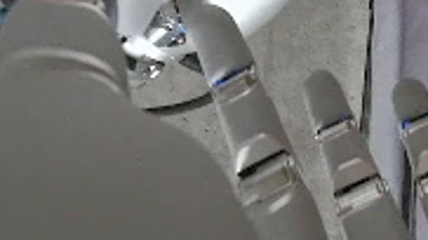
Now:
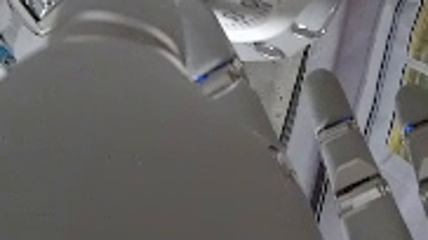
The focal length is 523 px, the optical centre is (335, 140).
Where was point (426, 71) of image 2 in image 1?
out of view
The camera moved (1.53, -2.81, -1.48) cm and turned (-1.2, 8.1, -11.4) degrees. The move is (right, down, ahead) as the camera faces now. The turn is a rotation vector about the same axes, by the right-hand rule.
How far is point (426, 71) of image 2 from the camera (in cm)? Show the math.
Same point in image 1: out of view, so can't triangulate
Estimated depth: about 72.5 cm
